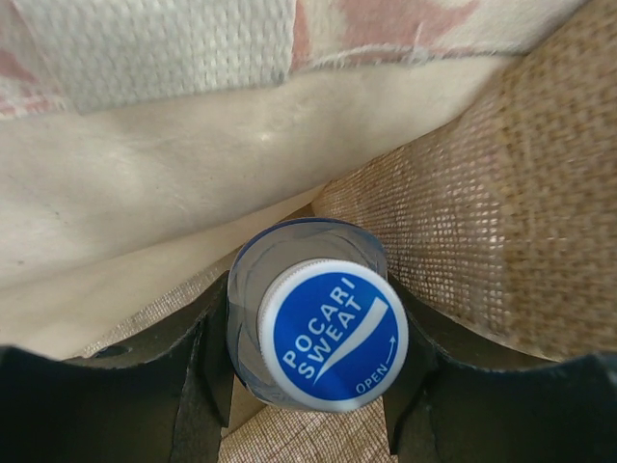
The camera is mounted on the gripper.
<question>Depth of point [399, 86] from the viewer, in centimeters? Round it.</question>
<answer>8 centimeters.</answer>
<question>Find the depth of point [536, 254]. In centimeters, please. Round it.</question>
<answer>8 centimeters.</answer>
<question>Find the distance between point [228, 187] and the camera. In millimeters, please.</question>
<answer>99 millimeters.</answer>
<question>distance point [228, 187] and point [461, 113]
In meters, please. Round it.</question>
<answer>0.06 meters.</answer>
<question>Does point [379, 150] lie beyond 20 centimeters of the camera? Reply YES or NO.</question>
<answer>NO.</answer>
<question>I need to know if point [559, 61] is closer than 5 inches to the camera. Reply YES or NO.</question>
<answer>YES.</answer>
